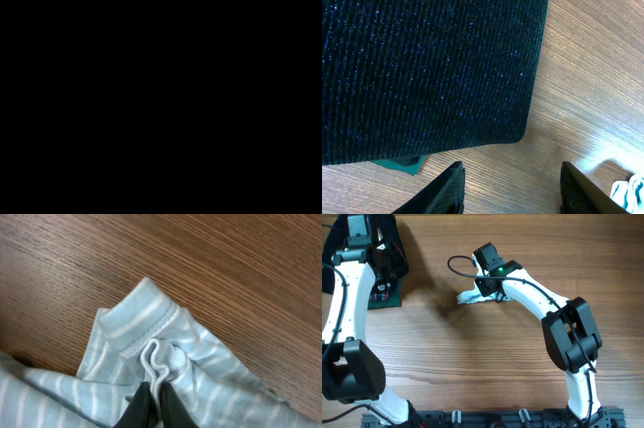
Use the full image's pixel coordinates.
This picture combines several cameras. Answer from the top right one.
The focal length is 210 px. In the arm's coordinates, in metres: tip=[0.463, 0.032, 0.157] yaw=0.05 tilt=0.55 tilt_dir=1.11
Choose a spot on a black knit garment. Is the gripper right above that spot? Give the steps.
Black knit garment: pixel (417, 64)
Spot straight below the gripper: (490, 146)
Gap right in the image ≈ -0.045 m
Gap up in the image ≈ 0.050 m
Image right, in the arm's axes = (cos(yaw), sin(yaw)) = (cos(0.05), sin(0.05)) = (0.999, 0.050)
Image up, in the arm's axes = (-sin(yaw), cos(yaw)) = (-0.050, 0.999)
Move = gap right * image right + gap up * image up = -0.045 * (0.999, 0.050) + 0.050 * (-0.050, 0.999) = (-0.047, 0.048) m
New position = tip + move = (0.463, 0.032) + (-0.047, 0.048) = (0.416, 0.080) m
Distance to move = sqrt((-0.047)^2 + 0.048^2) = 0.067 m
Lined up (within 0.02 m)? 0.067 >= 0.02, so no
